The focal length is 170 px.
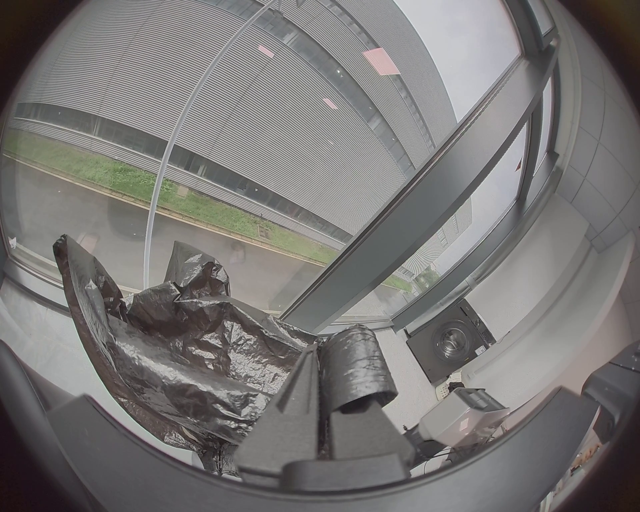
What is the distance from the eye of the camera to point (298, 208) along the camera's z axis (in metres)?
0.465

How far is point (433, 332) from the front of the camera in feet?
5.102

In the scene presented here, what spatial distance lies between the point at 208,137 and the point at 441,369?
2.436 metres

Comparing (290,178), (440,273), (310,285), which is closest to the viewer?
(290,178)

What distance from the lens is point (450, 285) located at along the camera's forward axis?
1403 mm

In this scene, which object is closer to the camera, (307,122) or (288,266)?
(307,122)

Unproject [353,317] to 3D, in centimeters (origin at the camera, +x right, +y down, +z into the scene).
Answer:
(25.5, 46.3, 128.0)

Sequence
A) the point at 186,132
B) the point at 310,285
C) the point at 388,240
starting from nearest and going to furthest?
the point at 186,132
the point at 388,240
the point at 310,285

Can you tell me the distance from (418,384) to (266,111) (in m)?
2.146

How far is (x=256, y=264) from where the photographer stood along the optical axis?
0.565m

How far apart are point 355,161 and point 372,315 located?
1.372 meters

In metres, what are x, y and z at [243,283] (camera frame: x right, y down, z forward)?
(-0.284, 0.099, 0.610)

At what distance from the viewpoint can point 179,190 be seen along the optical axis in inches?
12.20

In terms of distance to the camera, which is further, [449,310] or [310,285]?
[449,310]

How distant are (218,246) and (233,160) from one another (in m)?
0.251

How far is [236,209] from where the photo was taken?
0.404 metres

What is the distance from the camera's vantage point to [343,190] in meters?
0.469

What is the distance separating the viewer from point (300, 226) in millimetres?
511

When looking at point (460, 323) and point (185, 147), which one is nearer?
point (185, 147)

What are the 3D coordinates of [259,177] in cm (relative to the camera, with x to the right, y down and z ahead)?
(-14.1, -18.3, 36.5)

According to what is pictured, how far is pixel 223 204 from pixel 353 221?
15.59 inches

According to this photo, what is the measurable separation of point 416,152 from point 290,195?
1.394 ft

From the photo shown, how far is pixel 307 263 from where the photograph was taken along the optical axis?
0.649 m
